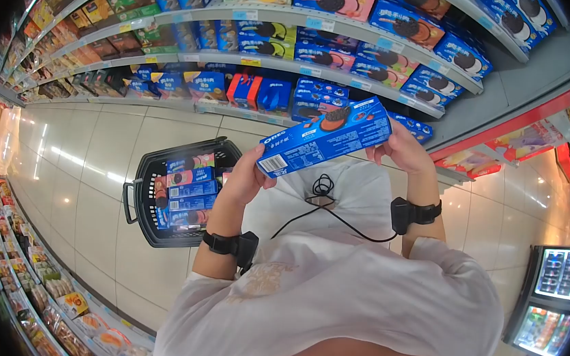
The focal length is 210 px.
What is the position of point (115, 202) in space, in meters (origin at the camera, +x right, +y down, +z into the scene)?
(-1.249, 0.178, 1.165)

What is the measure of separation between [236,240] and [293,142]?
0.674 ft

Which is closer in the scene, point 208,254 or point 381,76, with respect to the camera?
point 208,254

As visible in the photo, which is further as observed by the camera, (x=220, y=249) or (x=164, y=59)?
(x=164, y=59)

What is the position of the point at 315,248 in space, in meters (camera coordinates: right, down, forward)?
(0.051, 0.119, 0.341)

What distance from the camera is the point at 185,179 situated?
29.98 inches

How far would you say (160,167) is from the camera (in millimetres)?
846

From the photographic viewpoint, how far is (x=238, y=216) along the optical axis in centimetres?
37.3

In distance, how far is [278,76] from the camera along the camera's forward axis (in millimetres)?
925

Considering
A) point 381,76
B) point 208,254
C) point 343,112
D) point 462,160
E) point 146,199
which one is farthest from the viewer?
point 462,160

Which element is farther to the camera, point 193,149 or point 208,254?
point 193,149

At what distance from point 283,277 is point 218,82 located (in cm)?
96.2

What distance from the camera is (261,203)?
0.597 m

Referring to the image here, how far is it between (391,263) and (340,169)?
54.8 cm

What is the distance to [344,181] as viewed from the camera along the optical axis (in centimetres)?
73.9

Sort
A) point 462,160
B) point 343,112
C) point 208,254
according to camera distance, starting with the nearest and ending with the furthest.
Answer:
point 343,112
point 208,254
point 462,160

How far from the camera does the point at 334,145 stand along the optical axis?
0.977ft

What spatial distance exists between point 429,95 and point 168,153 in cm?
108.6

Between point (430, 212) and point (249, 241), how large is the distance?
1.117 ft

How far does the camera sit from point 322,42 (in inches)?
24.67

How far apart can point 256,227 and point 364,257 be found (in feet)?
1.186

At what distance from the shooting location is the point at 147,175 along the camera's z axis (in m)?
0.761

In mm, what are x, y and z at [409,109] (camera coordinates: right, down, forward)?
(765, -425, 1090)
